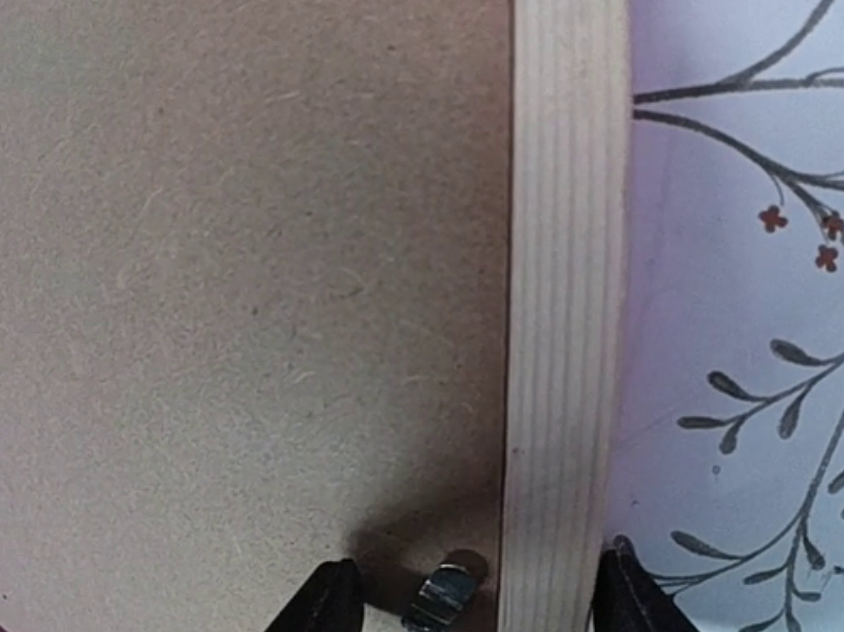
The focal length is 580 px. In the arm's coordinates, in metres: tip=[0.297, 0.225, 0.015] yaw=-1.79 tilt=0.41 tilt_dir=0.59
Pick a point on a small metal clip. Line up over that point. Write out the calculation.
Small metal clip: pixel (440, 599)
Where the gripper would land: (485, 567)
Error right in the image ≈ -0.008 m
Error up in the image ≈ -0.008 m
Image right, in the arm's axes = (cos(yaw), sin(yaw)) = (cos(-1.79), sin(-1.79)) = (-0.217, -0.976)
Image up, in the arm's axes = (-sin(yaw), cos(yaw)) = (0.976, -0.217)
Move = error right × image right + error up × image up = -0.008 × (-0.217, -0.976) + (-0.008) × (0.976, -0.217) = (-0.006, 0.010) m
Goal = tip + move = (0.297, 0.225) + (-0.006, 0.010) = (0.291, 0.235) m
Distance to move = √((-0.006)² + 0.010²) = 0.012 m
Already lined up (within 0.02 m)? 0.012 < 0.02, so yes
